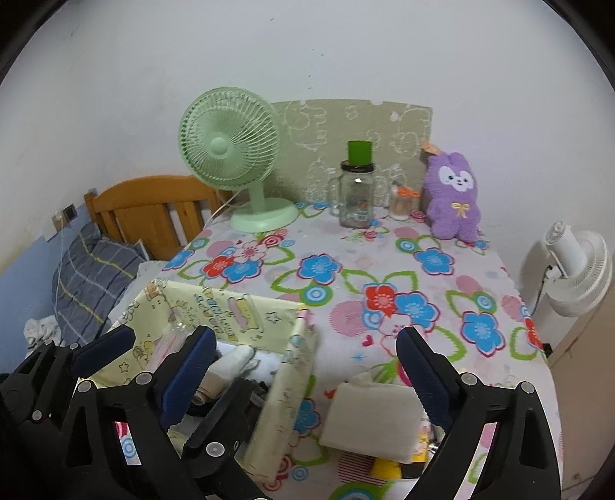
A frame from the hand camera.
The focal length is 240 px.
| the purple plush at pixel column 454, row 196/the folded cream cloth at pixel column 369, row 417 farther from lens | The purple plush. |
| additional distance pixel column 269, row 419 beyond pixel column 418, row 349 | 3.9 cm. |
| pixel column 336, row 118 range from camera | 50.0 cm. |
